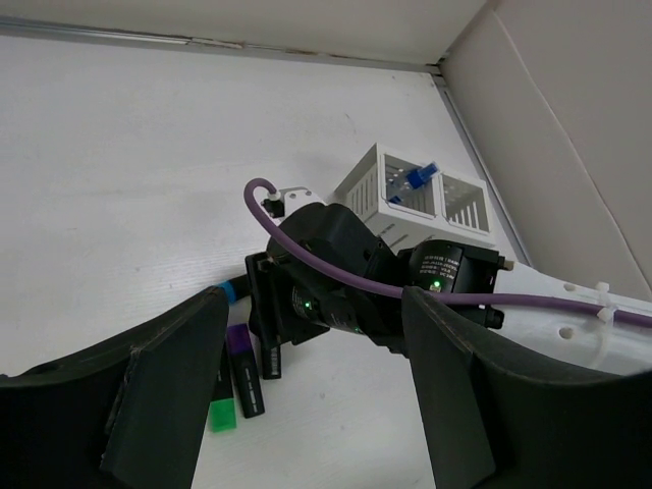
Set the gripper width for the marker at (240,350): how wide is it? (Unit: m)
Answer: 0.027 m
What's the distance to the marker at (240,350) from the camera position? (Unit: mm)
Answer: 455 mm
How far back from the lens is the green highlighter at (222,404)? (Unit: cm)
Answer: 42.5 cm
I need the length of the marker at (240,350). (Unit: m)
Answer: 0.102 m
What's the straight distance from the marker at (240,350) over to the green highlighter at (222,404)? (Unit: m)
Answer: 0.060 m
